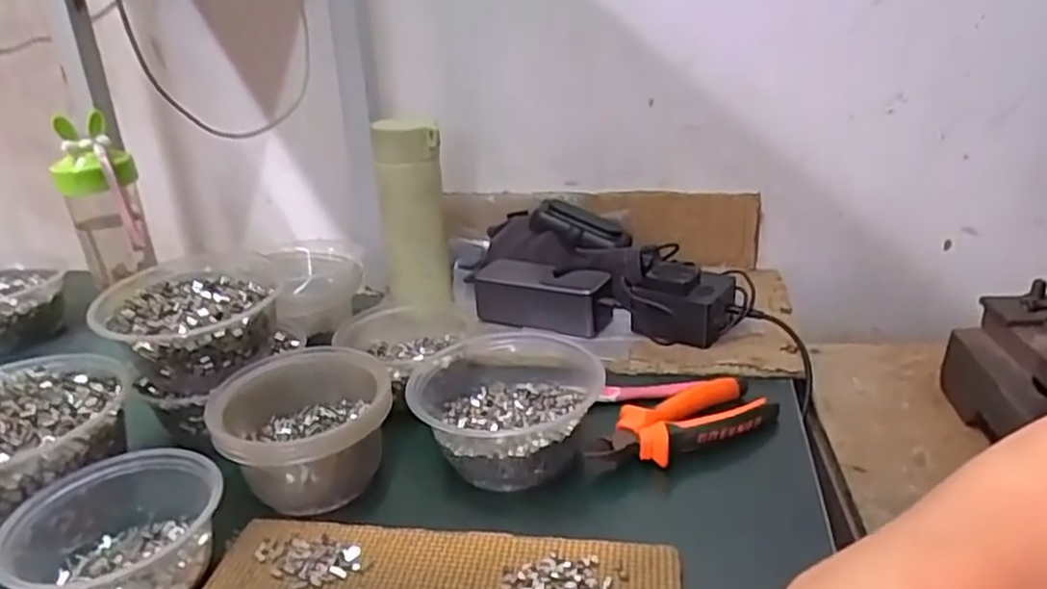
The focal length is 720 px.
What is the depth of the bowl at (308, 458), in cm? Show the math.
Edges: (204, 410), (391, 409)
True size parallel to the image plane: about 12.8 cm
Size in the image = sqrt((391 - 204)^2 + (410 - 409)^2) = 187 px
Distance = focal length * true size / size in the image = 720 * 12.8 / 187 = 49.3 cm
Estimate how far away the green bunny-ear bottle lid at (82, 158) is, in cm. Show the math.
Edges: (48, 169), (137, 170)
True size parallel to the image plane: about 8.8 cm
Size in the image = sqrt((137 - 48)^2 + (170 - 169)^2) = 89 px
Distance = focal length * true size / size in the image = 720 * 8.8 / 89 = 71.2 cm
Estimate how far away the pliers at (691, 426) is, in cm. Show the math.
Edges: (584, 457), (769, 400)
True size parallel to the image plane: about 14.1 cm
Size in the image = sqrt((769 - 584)^2 + (457 - 400)^2) = 194 px
Distance = focal length * true size / size in the image = 720 * 14.1 / 194 = 52.3 cm
